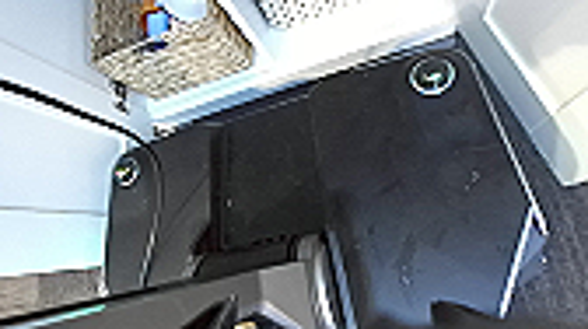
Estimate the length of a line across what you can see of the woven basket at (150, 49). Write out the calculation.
Actual span ≈ 36.9 cm
Edge pixels: (92, 49), (250, 49)
Apparent span = 250 − 92 = 158 px
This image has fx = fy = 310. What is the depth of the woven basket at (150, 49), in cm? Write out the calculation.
Depth = focal length × actual span / apparent span = 310 × 36.9 / 158 = 72.4 cm
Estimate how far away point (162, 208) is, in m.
0.532
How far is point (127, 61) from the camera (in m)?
0.693
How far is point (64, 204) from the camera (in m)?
0.585
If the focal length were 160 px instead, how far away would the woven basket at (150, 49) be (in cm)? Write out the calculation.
Depth = focal length × actual span / apparent span = 160 × 36.9 / 158 = 37.4 cm
